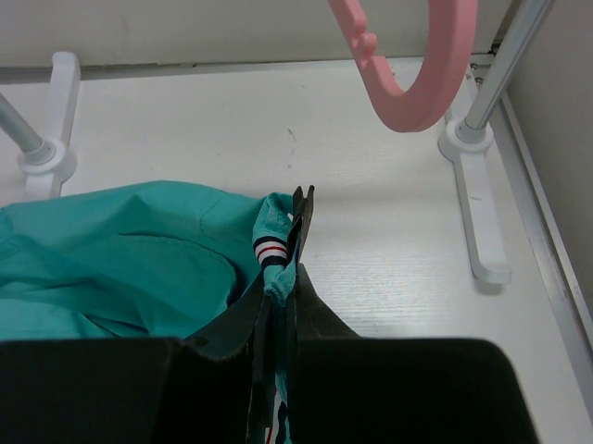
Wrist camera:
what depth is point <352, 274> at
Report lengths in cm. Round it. 39 centimetres
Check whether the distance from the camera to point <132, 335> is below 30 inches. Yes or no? yes
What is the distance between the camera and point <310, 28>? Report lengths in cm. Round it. 52 centimetres
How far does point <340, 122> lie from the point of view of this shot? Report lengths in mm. 483 millimetres
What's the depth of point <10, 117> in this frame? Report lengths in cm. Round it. 38 centimetres
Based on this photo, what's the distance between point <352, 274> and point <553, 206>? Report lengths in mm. 272 millimetres
